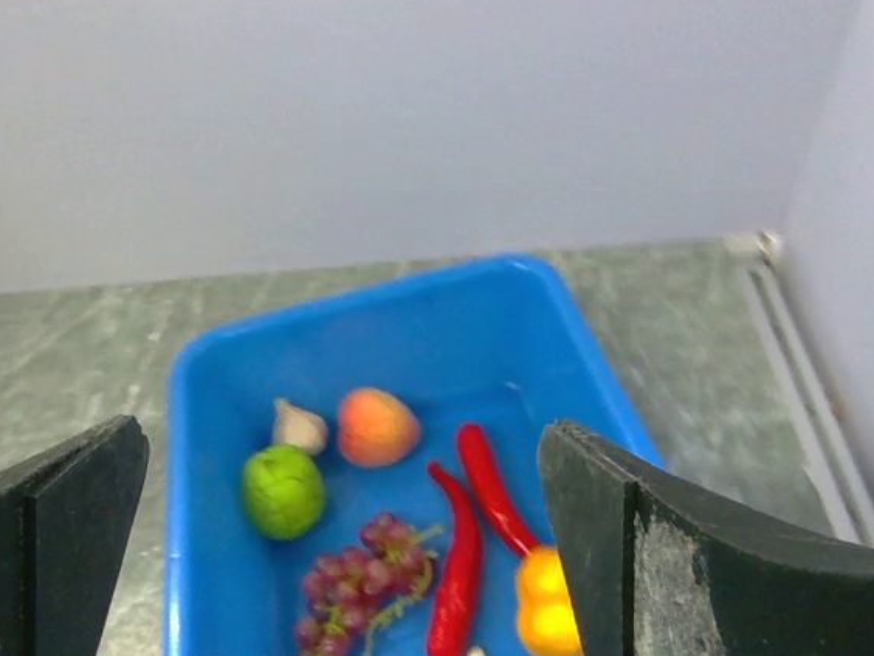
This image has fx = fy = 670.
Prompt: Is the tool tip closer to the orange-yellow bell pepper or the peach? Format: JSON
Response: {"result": "orange-yellow bell pepper"}

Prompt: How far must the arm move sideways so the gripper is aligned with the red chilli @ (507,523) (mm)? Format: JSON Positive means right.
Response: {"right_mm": 108}

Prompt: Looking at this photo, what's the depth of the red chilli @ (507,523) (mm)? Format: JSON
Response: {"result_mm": 493}

